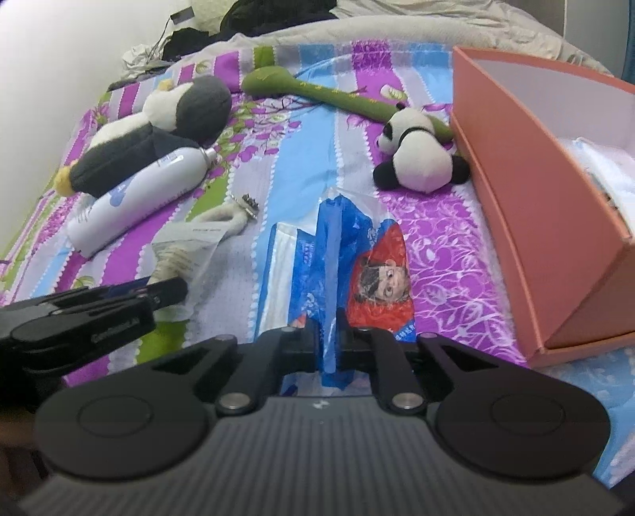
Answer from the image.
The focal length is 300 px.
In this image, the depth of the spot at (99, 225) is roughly 29 cm.
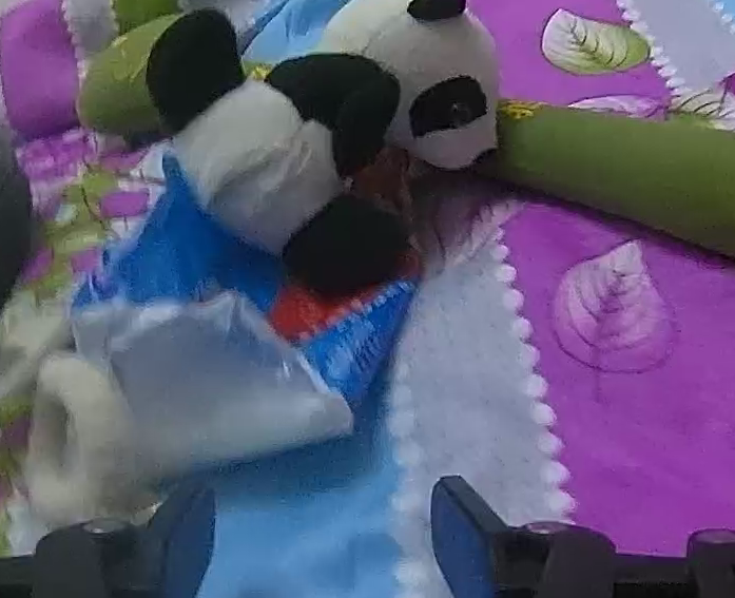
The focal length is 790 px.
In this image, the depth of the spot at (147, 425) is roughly 20 cm.
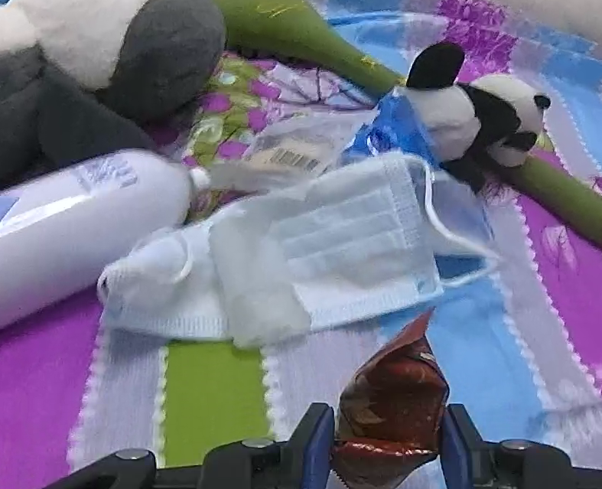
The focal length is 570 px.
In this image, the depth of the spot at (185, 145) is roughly 36 cm.
